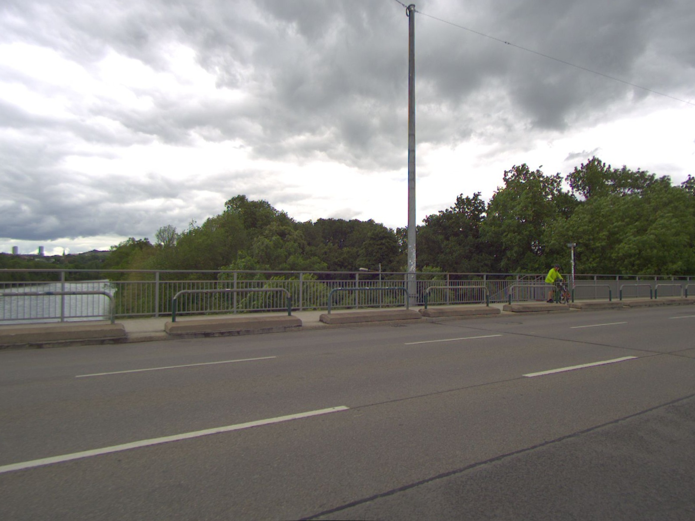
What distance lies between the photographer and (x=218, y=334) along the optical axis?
9.46 meters

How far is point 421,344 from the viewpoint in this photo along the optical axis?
27.3 feet

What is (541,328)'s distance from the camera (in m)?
10.9

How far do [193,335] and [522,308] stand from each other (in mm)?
12061

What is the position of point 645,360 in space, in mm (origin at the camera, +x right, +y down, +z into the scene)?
(4763, 1534, 7001)

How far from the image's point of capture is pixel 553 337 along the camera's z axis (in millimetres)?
9237

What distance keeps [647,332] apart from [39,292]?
14.7 metres

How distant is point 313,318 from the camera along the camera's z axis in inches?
460

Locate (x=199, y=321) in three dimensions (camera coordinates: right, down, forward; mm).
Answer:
(-3418, 1364, 9722)

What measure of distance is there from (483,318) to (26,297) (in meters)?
12.4

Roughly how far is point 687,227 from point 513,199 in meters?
15.7

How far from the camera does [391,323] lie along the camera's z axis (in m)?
11.8

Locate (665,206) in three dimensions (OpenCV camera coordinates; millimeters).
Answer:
(25125, -4073, 34736)

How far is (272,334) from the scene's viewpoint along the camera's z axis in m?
9.50

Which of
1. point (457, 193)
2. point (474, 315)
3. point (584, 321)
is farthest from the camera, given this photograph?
point (457, 193)

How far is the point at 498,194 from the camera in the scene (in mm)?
47550

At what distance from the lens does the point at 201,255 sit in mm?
51848

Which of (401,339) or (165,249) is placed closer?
(401,339)

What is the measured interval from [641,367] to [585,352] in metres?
1.07

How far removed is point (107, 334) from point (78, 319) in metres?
2.42

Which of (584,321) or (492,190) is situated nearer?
(584,321)

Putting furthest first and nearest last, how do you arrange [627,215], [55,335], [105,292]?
[627,215] > [105,292] > [55,335]

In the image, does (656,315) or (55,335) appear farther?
(656,315)
